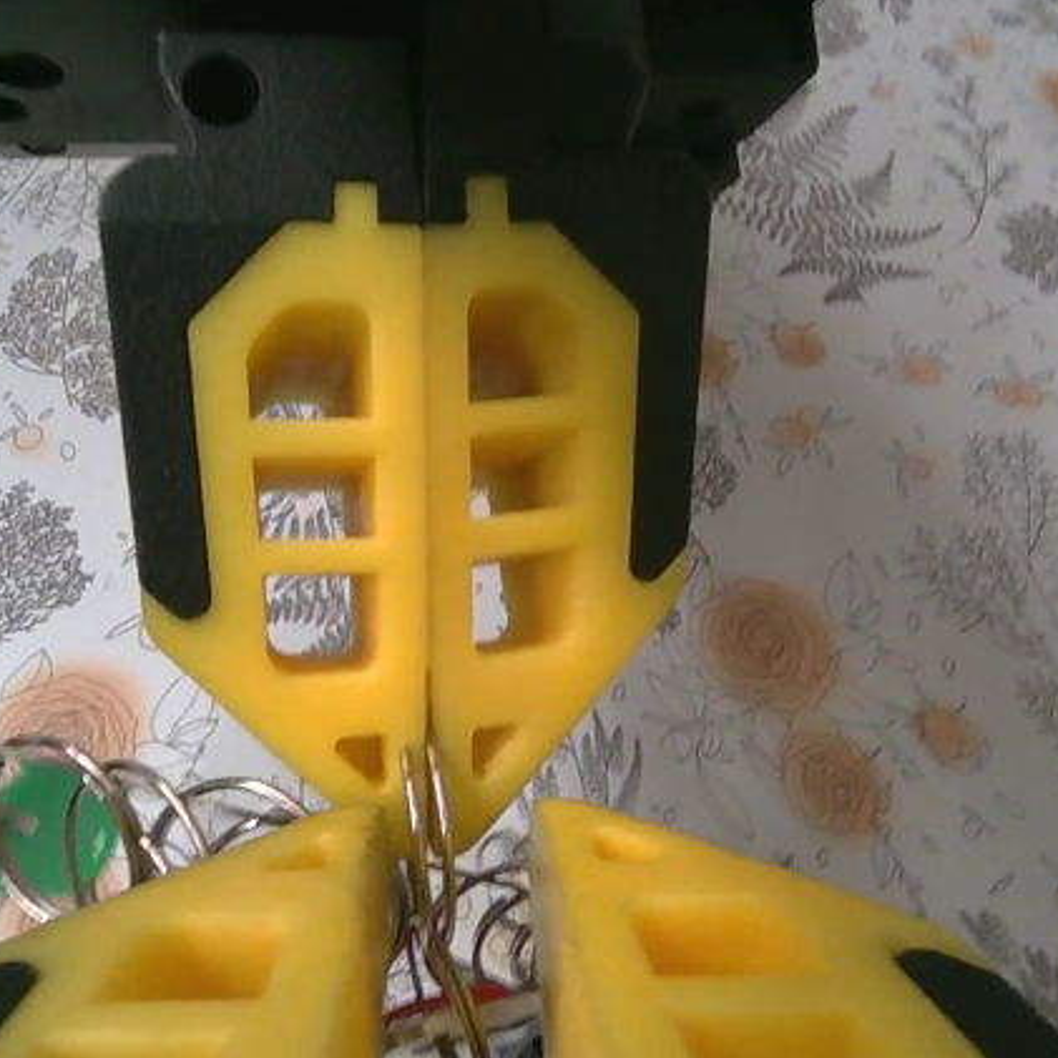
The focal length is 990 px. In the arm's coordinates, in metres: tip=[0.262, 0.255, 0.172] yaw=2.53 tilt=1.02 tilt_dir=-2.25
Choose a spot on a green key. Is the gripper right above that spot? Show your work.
Green key: pixel (41, 823)
Spot straight below the gripper: (461, 849)
Offset right in the image ≈ -0.083 m
Offset up in the image ≈ 0.037 m
Image right, in the arm's axes = (cos(yaw), sin(yaw)) = (cos(2.53), sin(2.53)) = (-0.819, 0.574)
Image up, in the arm's axes = (-sin(yaw), cos(yaw)) = (-0.574, -0.819)
Move = offset right * image right + offset up * image up = -0.083 * (-0.819, 0.574) + 0.037 * (-0.574, -0.819) = (0.047, -0.078) m
Goal = tip + move = (0.262, 0.255) + (0.047, -0.078) = (0.309, 0.177) m
Length of the move = sqrt(0.047^2 + (-0.078)^2) = 0.091 m
Lined up (within 0.02 m)? 0.091 >= 0.02, so no
